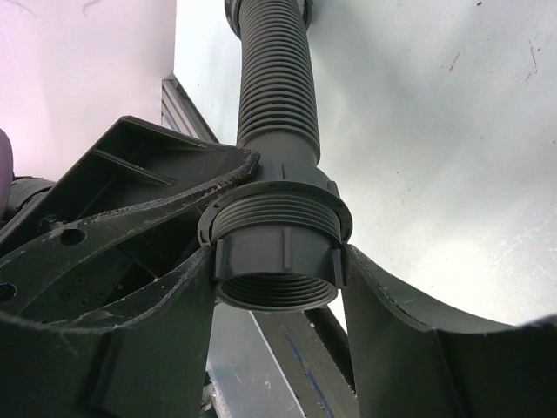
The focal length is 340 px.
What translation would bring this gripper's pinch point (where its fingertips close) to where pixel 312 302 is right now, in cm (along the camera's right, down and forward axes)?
(1.6, 2.7, 0.2)

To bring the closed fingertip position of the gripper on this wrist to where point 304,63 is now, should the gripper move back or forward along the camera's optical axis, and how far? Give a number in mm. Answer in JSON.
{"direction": "forward", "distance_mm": 54}

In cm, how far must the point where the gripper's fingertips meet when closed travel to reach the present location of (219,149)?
4.9

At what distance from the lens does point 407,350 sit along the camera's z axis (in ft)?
0.22

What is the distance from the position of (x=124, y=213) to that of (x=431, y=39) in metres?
0.19

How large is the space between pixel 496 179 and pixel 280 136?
4.72 inches

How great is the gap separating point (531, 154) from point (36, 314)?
24.9cm

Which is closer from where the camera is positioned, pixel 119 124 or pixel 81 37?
pixel 119 124

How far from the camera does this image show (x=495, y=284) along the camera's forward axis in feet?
0.63

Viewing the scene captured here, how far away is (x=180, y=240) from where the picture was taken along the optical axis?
21.5 centimetres

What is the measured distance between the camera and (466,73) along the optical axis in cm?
18.5

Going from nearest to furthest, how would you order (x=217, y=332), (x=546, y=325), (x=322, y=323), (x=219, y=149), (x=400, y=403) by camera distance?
1. (x=546, y=325)
2. (x=400, y=403)
3. (x=219, y=149)
4. (x=322, y=323)
5. (x=217, y=332)

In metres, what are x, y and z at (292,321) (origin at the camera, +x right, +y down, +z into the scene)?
(0.016, 0.137, 0.395)

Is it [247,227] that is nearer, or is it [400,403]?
[400,403]

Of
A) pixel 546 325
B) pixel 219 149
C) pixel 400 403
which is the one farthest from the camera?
pixel 219 149

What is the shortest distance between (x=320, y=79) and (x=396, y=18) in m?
0.08

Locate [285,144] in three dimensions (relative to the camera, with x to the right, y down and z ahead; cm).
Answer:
(0.3, -2.9, 16.3)

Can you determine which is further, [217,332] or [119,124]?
[217,332]

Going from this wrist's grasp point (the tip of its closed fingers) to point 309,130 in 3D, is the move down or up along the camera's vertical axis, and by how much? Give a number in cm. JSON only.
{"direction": "up", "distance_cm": 5.6}

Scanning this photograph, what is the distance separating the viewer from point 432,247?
224mm

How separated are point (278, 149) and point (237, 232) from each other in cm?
4.9

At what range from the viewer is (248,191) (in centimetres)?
13.6

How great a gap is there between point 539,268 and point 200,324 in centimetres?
17.2

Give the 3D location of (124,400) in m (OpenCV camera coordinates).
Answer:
(-0.030, 0.037, 0.064)

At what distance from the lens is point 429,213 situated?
221mm

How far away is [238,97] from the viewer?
414 millimetres

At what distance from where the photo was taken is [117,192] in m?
0.17
